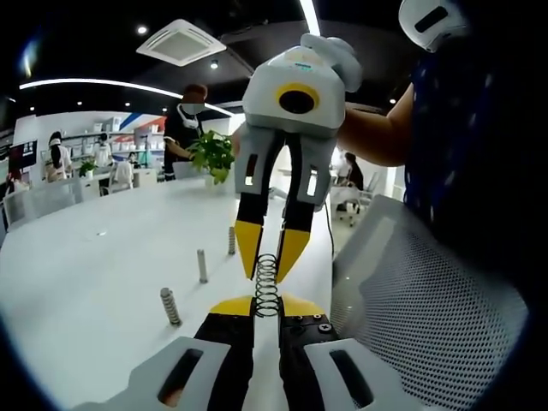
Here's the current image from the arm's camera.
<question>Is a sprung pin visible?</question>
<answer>Yes.</answer>
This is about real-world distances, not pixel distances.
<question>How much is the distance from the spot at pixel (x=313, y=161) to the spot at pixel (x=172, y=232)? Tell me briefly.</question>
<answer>About 425 mm.</answer>
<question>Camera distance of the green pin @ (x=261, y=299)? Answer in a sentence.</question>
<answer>I don't see a green pin.</answer>
